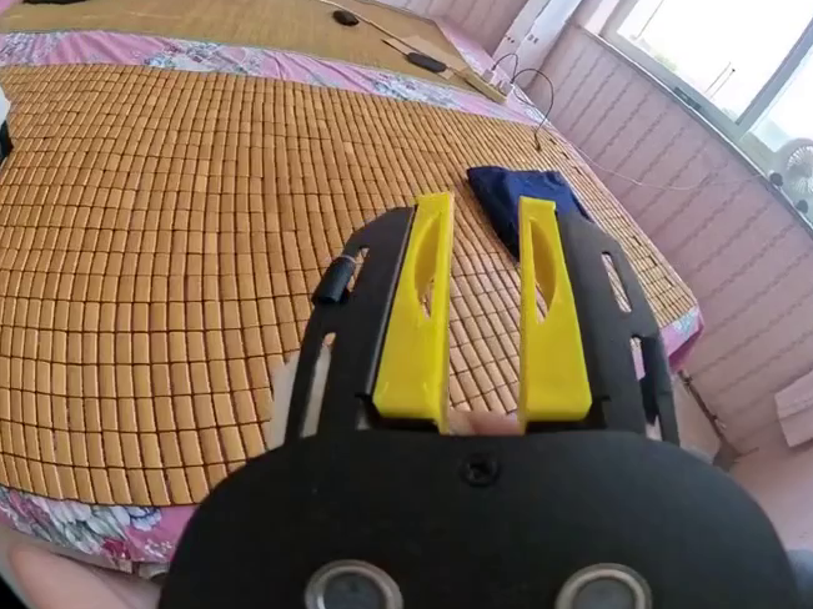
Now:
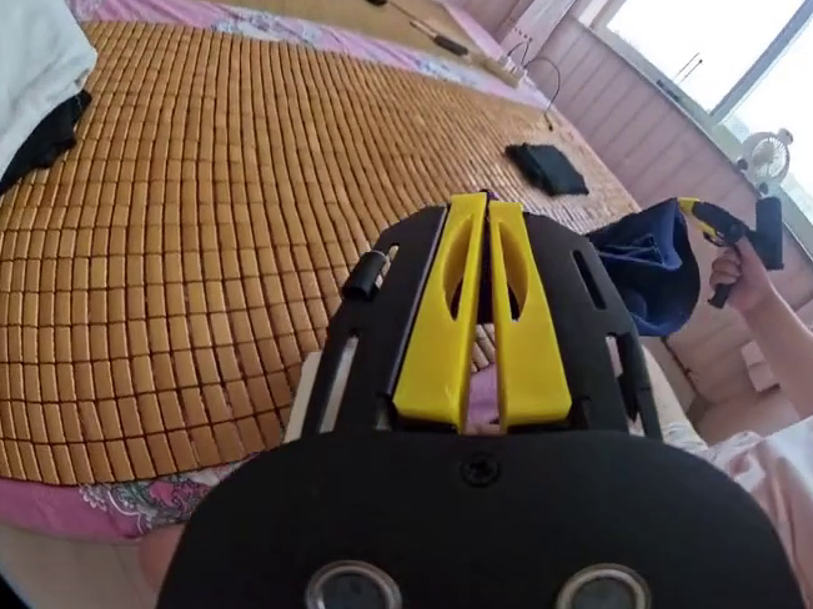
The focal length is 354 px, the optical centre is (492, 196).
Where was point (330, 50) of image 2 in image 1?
[265, 76]
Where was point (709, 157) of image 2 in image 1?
[737, 172]
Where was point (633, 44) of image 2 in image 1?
[648, 50]
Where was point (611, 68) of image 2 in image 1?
[622, 77]
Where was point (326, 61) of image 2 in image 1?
[255, 89]
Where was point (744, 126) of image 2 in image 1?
[777, 134]
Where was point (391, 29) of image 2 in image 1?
[356, 50]
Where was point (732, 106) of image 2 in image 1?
[761, 111]
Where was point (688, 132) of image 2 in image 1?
[711, 145]
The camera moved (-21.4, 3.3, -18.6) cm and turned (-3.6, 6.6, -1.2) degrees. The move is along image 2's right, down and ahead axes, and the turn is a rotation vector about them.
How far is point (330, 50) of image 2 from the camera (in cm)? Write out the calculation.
In image 1: (265, 76)
Lens distortion: too large to triangulate
Depth ≈ 86.5 cm
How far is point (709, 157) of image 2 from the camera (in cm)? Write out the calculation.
In image 1: (737, 172)
Lens distortion: too large to triangulate
Depth ≈ 171.6 cm
